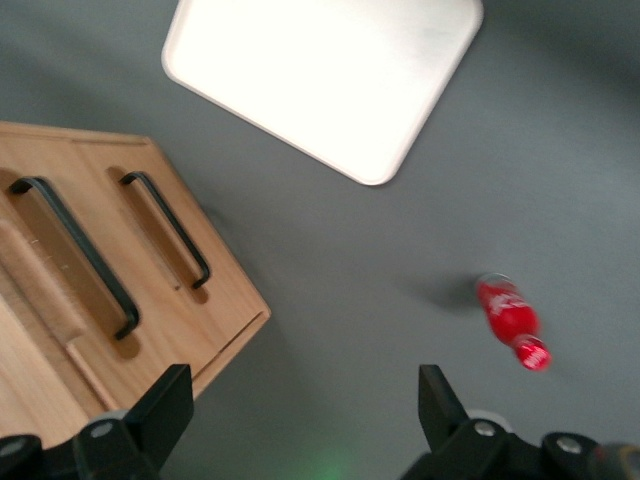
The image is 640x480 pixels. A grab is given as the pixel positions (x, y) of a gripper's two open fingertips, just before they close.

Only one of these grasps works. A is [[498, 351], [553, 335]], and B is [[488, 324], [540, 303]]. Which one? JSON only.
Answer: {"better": "A", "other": "misses"}

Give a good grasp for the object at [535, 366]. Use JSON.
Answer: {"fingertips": [[503, 353], [548, 333]]}

